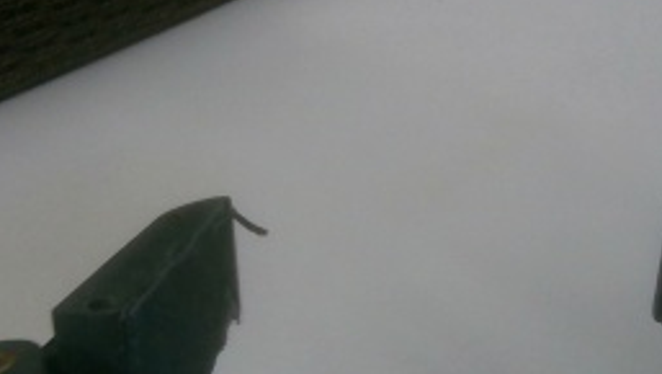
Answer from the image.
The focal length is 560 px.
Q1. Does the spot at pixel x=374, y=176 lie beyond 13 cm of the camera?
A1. yes

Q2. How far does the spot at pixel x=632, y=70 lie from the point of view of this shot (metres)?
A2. I'd say 0.298 m.

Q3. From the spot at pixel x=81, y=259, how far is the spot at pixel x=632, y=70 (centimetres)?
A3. 29.8 cm

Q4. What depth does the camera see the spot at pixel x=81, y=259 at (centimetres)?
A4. Looks like 26.2 cm.

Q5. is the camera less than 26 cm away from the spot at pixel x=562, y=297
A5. yes

